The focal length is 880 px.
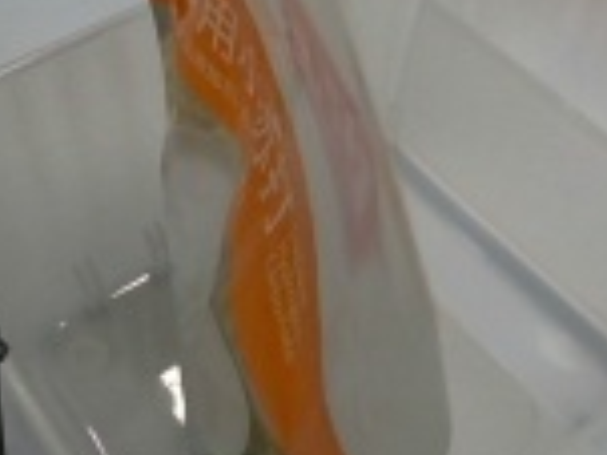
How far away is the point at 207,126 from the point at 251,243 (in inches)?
1.84

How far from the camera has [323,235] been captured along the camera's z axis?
0.124 metres

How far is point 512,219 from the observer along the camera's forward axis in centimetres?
29.5

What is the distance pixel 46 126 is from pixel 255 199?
0.091 metres

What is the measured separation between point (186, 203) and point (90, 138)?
0.046 m

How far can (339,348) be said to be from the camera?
0.412 feet

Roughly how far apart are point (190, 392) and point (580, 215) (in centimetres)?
13.4

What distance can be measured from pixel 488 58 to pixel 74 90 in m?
0.126

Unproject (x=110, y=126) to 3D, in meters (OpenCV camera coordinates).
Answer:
(-0.053, -0.027, 0.239)

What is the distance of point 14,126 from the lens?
219 mm

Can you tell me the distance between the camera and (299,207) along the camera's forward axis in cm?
13.7

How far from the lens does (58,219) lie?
0.247m

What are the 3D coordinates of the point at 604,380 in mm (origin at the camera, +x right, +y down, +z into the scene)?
(92, 47, 270)

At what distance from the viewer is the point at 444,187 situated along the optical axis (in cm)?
31.4

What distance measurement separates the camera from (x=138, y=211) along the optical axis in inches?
10.47

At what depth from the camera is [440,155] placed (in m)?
0.311

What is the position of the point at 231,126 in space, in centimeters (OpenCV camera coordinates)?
(-1.5, -2.1, 18.6)
